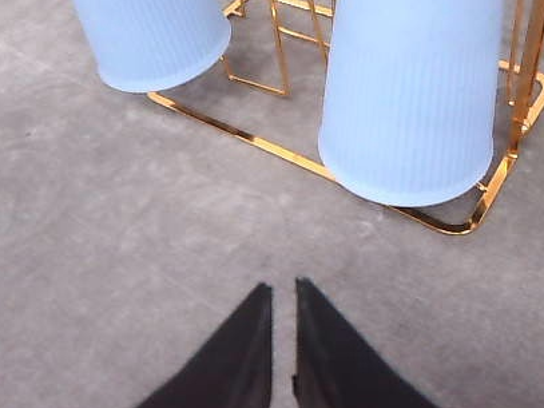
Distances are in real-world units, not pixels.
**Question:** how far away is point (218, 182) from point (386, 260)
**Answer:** Around 106 mm.

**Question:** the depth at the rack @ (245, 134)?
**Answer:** That's 363 mm.

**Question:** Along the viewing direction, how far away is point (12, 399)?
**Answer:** 287 mm from the camera.

